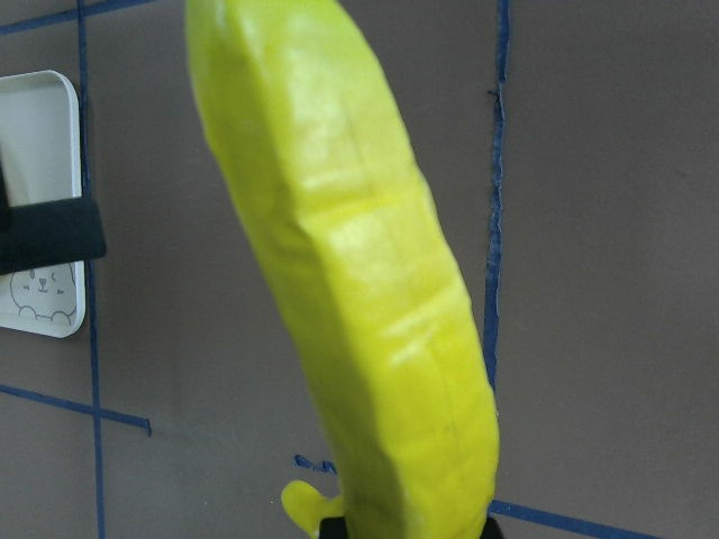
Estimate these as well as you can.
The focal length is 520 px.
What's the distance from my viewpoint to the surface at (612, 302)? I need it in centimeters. Somewhere near 32.5 centimeters.
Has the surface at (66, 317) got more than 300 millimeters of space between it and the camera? Yes
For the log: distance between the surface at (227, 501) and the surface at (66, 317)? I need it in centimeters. Roughly 25.4 centimeters.
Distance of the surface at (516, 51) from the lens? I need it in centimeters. Estimated at 33.6 centimeters.
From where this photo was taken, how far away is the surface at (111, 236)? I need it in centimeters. Depth: 50.5 centimeters.
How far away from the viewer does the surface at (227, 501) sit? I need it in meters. The camera is 0.473 meters from the surface at (227, 501).
